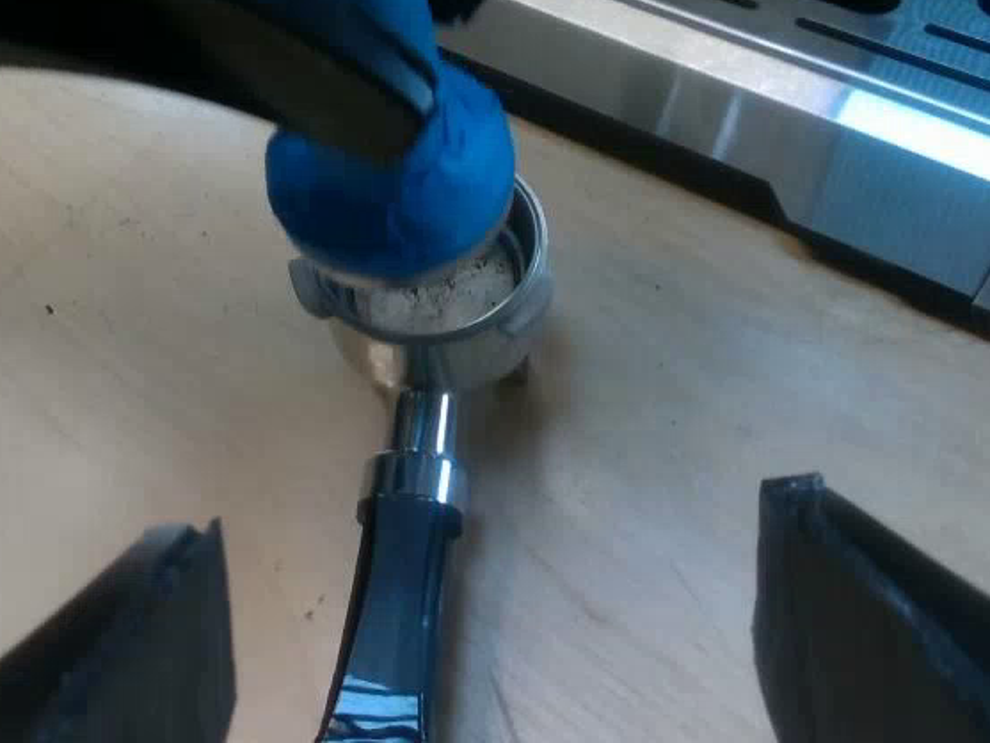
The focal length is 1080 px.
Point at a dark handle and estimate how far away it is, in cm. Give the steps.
Location: (379, 699)
Edges: (350, 616), (438, 629)
Size in pixels = sqrt((438 - 350)**2 + (629 - 616)**2) = 89 px
Actual size ~ 2.0 cm
Distance = focal length * actual size / size in pixels = 1080 * 2.0 / 89 = 24.3 cm
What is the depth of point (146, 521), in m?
0.297
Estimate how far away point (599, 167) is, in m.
0.368
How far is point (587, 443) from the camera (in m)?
0.303
